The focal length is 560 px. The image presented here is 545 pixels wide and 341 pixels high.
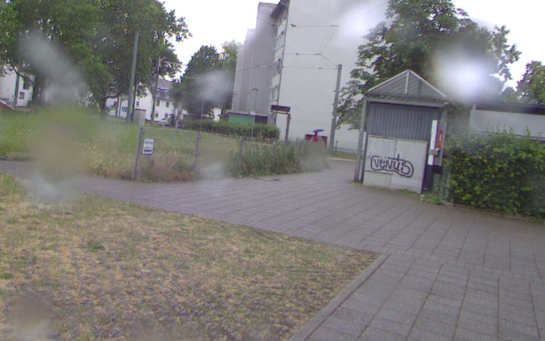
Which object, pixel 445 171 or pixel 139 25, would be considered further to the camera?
pixel 139 25

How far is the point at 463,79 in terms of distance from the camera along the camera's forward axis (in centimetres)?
3716

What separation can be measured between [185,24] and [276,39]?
18.4 m

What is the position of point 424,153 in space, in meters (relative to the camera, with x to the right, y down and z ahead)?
(4.01, -0.47, 16.18)

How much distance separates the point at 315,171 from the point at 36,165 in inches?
467

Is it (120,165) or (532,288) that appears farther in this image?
(120,165)

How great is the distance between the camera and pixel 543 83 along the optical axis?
7786cm

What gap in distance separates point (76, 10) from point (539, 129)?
24742 millimetres

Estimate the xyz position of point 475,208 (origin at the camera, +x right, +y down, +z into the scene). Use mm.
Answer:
(4322, 751, 13272)

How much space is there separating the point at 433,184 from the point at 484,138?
355 cm

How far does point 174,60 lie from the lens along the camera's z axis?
6058 centimetres

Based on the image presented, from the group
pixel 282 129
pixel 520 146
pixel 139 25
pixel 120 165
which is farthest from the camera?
pixel 282 129

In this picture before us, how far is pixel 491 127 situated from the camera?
46.4ft

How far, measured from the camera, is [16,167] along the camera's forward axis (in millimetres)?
11397

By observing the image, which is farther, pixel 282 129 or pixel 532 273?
pixel 282 129

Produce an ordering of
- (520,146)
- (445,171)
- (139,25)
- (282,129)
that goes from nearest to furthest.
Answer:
(520,146)
(445,171)
(139,25)
(282,129)

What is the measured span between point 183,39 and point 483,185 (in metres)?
37.5

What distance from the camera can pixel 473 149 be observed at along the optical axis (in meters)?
13.2

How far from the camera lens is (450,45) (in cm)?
4098

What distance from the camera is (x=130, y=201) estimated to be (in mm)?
8664

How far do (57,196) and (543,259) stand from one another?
6.97m

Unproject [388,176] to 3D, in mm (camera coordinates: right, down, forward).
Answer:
(3151, 124, 16539)

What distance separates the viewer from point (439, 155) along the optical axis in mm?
13964
